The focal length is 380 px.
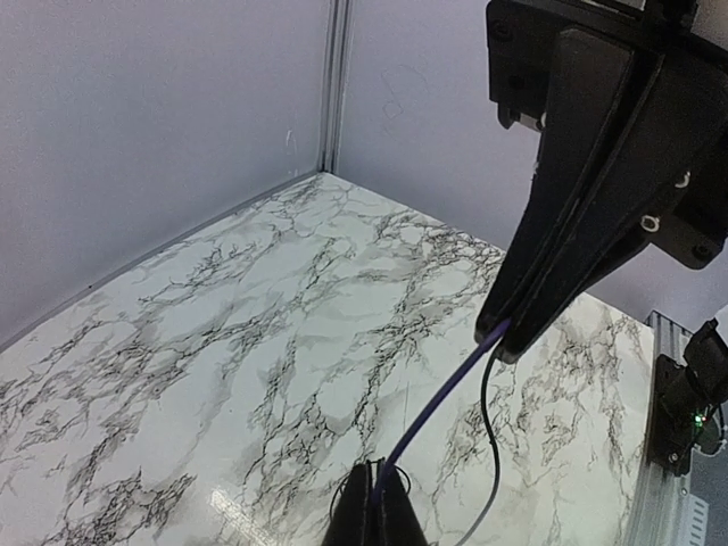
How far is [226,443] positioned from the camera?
326mm

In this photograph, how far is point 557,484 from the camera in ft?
1.05

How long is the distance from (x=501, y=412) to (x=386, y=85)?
0.59m

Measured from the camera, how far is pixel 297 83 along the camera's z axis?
63.9cm

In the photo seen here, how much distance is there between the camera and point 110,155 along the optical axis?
414 mm

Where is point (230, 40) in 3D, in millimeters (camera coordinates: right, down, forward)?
(-214, -365, 479)

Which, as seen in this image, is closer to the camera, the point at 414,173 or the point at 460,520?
the point at 460,520

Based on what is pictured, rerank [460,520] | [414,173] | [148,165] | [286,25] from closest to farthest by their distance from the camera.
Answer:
[460,520] < [148,165] < [286,25] < [414,173]

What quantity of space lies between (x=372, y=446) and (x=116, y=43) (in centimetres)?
55.3

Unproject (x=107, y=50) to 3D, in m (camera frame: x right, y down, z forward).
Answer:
(-0.325, -0.283, 0.337)

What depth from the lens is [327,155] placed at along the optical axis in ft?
2.63

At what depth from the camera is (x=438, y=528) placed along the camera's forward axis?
11.27 inches

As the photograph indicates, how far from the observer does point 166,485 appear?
0.28 meters

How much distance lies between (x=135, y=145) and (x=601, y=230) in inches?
21.82

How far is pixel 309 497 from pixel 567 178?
323mm

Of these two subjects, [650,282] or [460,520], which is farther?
[650,282]

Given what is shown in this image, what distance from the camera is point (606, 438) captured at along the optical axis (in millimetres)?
362
